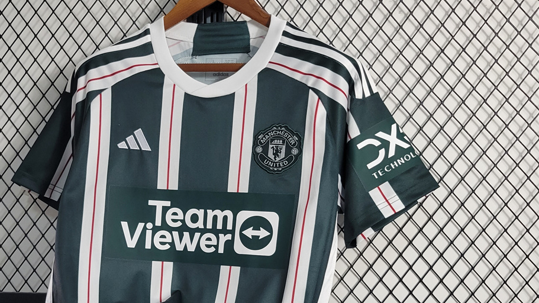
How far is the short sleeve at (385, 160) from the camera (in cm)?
98.0
